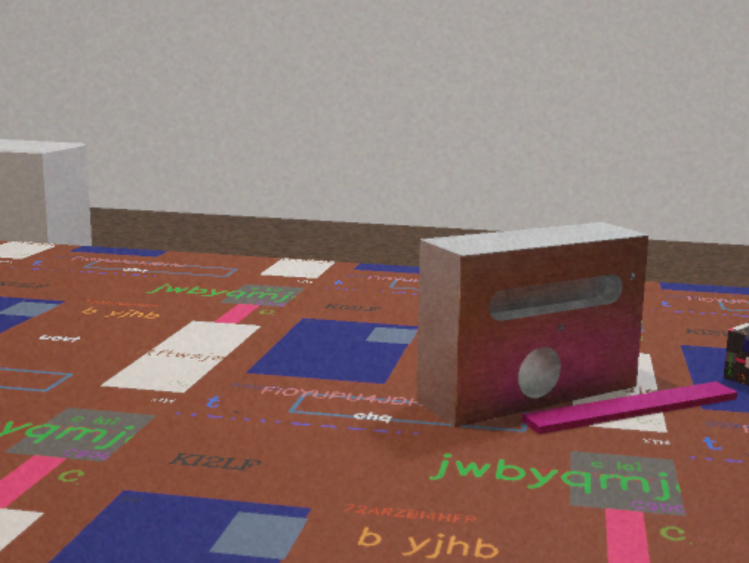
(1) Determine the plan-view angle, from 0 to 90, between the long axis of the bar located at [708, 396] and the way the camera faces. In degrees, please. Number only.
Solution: 69
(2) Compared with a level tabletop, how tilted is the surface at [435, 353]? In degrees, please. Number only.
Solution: 90
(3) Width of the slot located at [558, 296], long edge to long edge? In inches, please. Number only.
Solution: 1
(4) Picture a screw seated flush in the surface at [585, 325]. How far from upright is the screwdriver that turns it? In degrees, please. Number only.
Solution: 90
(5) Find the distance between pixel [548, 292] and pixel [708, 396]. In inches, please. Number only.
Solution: 6
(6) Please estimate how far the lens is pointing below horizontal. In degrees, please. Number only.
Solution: 15
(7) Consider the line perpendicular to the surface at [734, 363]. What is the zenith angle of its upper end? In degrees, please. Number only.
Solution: 90
